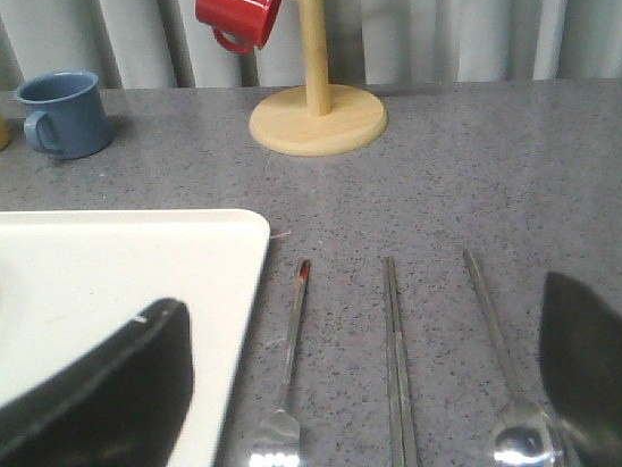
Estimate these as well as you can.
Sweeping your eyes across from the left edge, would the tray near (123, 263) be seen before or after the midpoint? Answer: Before.
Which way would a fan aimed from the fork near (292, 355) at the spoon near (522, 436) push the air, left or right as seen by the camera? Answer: Right.
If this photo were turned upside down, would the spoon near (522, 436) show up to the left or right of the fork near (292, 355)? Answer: Left.
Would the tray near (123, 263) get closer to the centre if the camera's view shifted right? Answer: No.
